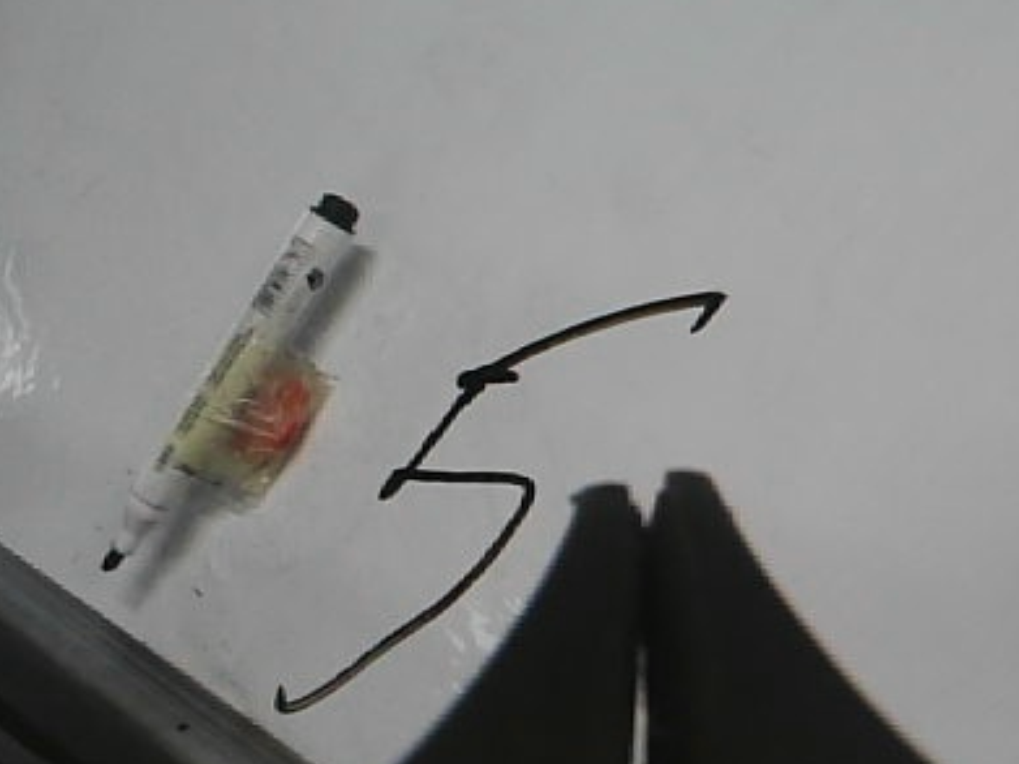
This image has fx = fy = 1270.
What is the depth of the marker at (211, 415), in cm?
38.7
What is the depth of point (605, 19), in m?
0.398
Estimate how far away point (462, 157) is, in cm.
40.7
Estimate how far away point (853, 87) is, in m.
0.341
